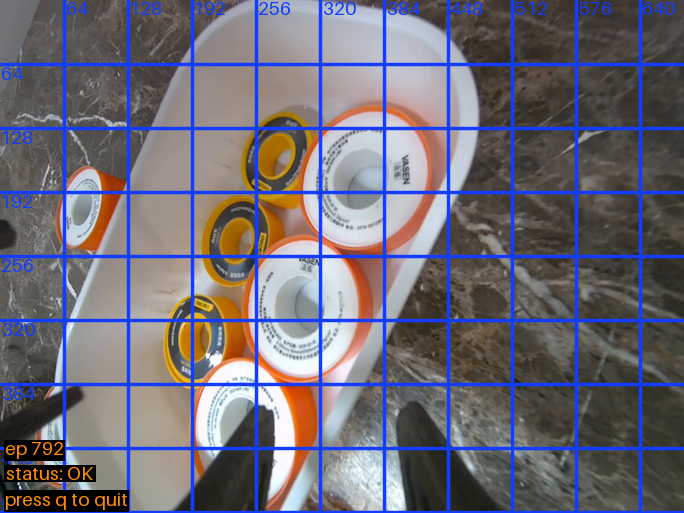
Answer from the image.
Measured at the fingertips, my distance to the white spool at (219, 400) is 0.104 metres.
